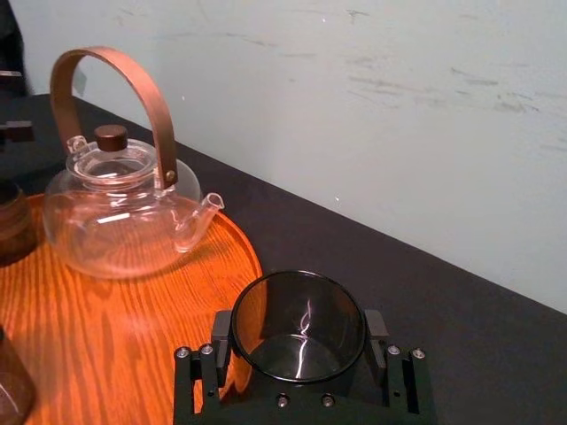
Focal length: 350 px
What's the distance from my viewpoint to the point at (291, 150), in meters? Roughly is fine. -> 0.46 m
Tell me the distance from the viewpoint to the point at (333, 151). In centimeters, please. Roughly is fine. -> 43 cm
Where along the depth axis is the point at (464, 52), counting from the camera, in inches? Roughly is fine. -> 12 in
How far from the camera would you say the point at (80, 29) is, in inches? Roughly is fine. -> 26 in
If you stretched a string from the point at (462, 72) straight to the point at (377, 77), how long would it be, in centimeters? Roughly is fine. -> 8 cm
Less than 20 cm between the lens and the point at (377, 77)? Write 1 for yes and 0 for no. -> 0
